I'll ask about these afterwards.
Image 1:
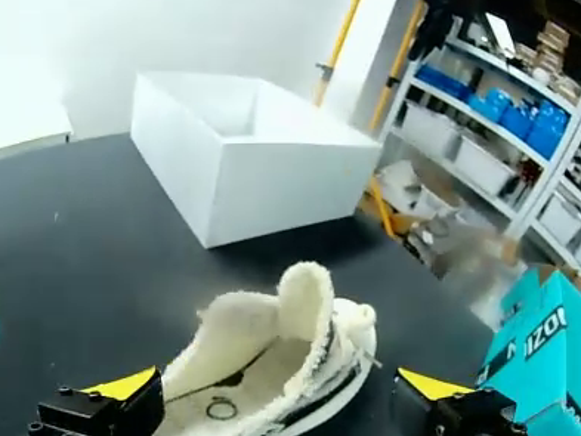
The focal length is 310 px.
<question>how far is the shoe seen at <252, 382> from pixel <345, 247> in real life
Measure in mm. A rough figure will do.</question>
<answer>280 millimetres</answer>
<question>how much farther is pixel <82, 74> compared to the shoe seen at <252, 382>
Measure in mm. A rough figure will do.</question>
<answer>814 millimetres</answer>
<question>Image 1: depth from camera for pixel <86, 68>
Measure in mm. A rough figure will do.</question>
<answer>1046 millimetres</answer>
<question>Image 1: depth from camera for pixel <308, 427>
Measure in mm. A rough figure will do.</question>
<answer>214 millimetres</answer>
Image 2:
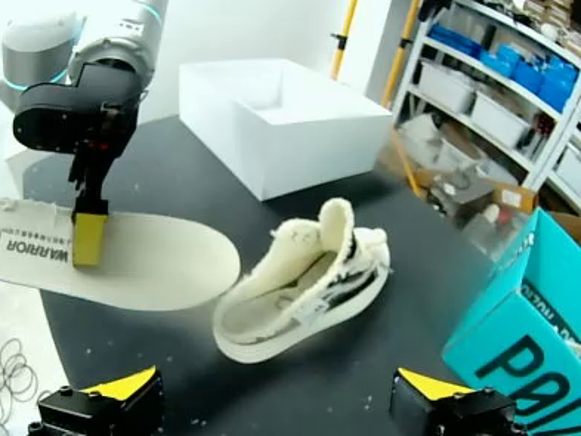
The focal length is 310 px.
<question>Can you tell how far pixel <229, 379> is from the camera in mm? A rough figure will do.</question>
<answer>291 millimetres</answer>
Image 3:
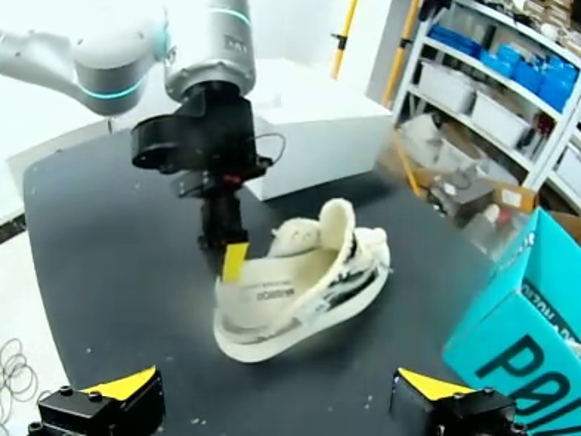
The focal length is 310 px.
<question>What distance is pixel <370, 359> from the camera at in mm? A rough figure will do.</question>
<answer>336 millimetres</answer>
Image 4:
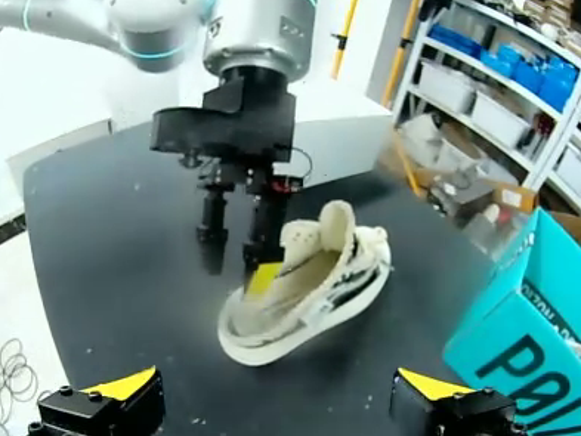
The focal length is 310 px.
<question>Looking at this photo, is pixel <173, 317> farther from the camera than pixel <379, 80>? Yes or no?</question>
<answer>no</answer>
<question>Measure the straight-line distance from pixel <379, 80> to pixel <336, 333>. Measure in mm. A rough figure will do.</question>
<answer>2252 millimetres</answer>
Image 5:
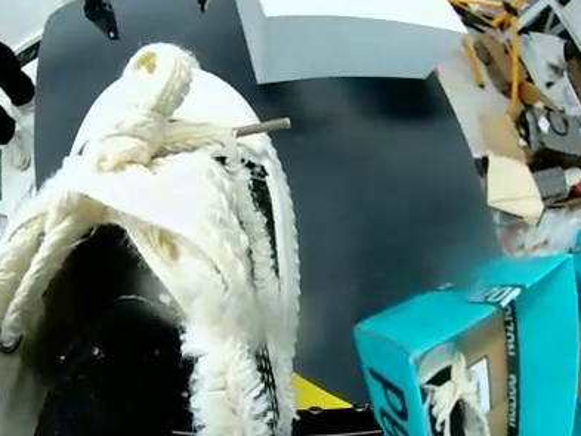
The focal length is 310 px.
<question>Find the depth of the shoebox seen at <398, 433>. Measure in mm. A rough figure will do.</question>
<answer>283 millimetres</answer>
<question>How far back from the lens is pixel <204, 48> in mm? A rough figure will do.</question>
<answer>433 millimetres</answer>
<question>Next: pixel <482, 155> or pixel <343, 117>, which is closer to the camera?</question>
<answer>pixel <343, 117></answer>
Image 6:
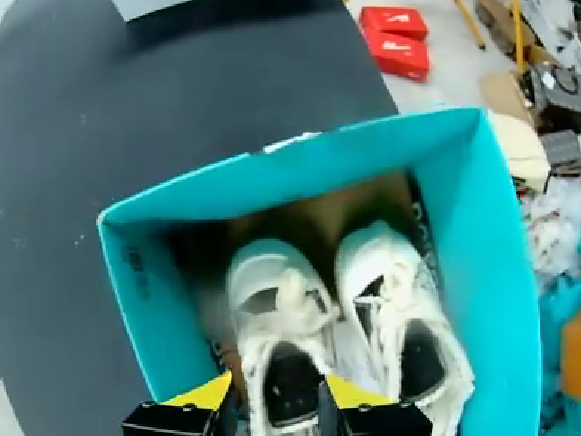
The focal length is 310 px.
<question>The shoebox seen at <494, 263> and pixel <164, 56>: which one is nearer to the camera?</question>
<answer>the shoebox seen at <494, 263></answer>
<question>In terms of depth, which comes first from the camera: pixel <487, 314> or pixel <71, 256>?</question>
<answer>pixel <487, 314></answer>
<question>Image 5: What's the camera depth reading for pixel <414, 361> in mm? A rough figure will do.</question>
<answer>235 millimetres</answer>
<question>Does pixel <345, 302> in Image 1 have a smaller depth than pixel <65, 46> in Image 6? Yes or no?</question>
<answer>yes</answer>
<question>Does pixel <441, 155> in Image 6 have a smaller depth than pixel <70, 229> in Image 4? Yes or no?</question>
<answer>yes</answer>
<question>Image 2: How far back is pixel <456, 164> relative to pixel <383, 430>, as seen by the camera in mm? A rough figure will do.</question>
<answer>1784 millimetres</answer>
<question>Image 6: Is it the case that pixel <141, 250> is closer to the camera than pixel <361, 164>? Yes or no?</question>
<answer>yes</answer>
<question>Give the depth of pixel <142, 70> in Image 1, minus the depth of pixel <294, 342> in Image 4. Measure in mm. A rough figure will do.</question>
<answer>935 millimetres</answer>
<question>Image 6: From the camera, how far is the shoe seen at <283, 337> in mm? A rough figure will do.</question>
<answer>236 millimetres</answer>
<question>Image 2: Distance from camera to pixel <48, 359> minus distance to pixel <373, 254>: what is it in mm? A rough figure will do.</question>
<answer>451 millimetres</answer>
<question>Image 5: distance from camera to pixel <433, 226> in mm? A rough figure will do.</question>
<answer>430 millimetres</answer>
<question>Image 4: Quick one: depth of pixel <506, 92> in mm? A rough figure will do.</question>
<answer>1739 millimetres</answer>
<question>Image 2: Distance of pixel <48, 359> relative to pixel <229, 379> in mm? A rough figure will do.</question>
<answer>1060 millimetres</answer>
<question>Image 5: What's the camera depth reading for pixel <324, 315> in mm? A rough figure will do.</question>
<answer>383 millimetres</answer>
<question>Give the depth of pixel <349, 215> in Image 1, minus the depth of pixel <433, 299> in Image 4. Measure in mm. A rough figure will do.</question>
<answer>128 millimetres</answer>
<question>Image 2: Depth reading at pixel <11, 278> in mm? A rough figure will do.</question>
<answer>154 millimetres</answer>
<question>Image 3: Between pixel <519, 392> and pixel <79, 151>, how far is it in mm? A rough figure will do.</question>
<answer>881 millimetres</answer>
